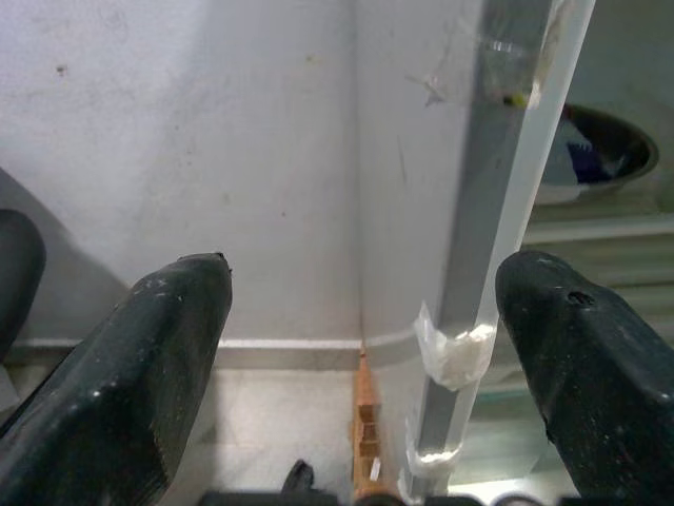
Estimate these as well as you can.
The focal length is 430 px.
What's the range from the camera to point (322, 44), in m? It's 0.524 metres away.
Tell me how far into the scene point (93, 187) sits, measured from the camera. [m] I'd say 0.669 metres.
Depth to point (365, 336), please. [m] I'd estimate 0.781 metres.
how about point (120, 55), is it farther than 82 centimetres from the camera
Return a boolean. False
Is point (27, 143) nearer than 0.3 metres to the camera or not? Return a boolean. False
